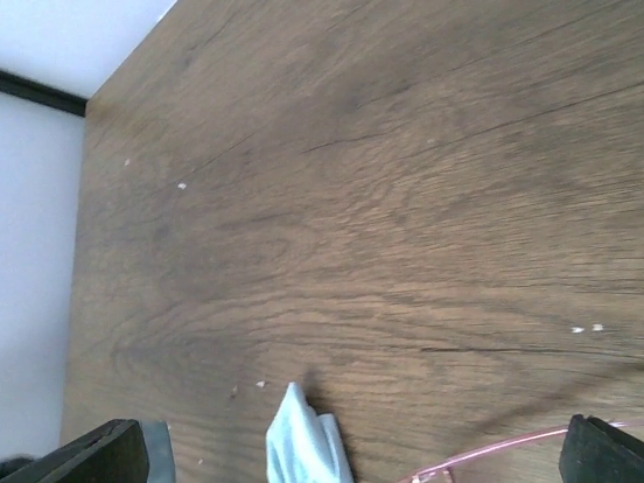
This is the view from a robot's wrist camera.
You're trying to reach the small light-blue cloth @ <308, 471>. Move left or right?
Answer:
left
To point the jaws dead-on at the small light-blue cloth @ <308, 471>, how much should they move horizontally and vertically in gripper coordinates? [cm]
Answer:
left 2.8 centimetres, down 16.1 centimetres
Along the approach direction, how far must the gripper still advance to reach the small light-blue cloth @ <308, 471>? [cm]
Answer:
13.7 centimetres
